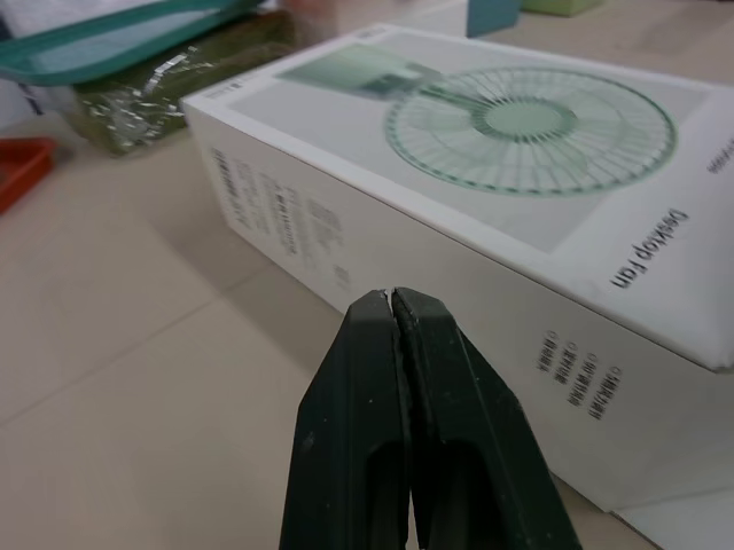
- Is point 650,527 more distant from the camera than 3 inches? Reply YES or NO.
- YES
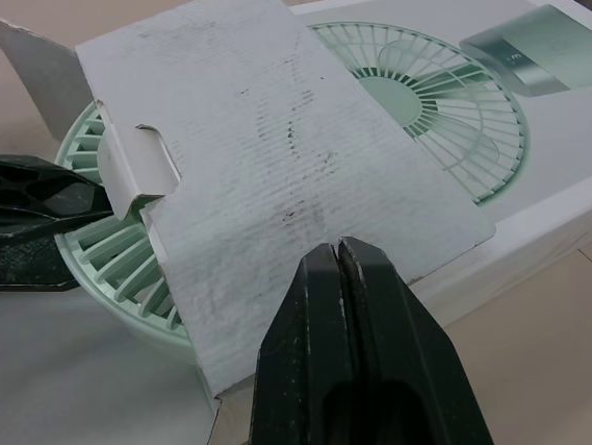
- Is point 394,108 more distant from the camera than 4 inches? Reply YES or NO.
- YES
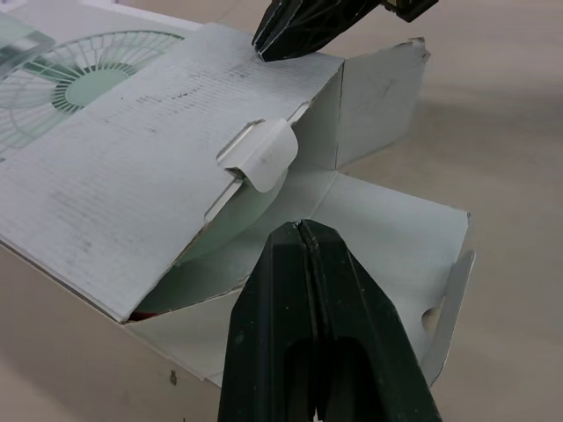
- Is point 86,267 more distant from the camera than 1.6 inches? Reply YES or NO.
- YES
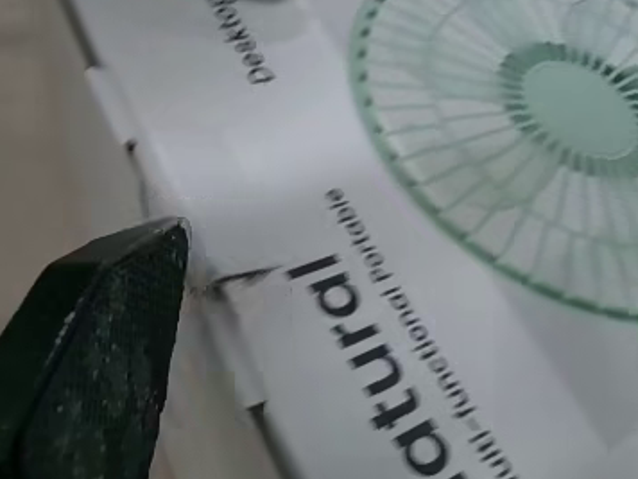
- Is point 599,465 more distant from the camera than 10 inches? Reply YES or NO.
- NO
